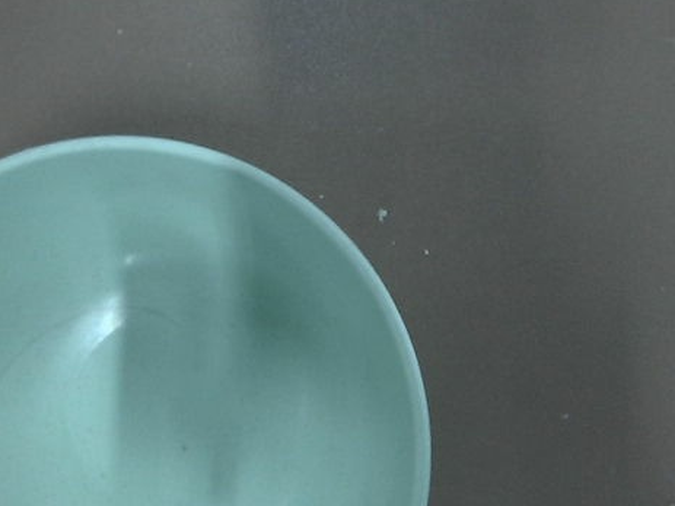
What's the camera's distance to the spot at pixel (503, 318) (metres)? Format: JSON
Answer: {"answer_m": 0.205}
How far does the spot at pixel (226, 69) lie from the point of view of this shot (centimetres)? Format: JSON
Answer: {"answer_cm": 20.8}
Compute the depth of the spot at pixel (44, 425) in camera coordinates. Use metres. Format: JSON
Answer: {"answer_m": 0.194}
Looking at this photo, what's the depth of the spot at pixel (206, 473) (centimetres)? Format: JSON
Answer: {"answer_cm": 19.6}
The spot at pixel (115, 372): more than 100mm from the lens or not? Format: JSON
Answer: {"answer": true}
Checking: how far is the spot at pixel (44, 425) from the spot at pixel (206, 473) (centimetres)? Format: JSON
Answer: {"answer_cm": 4.8}
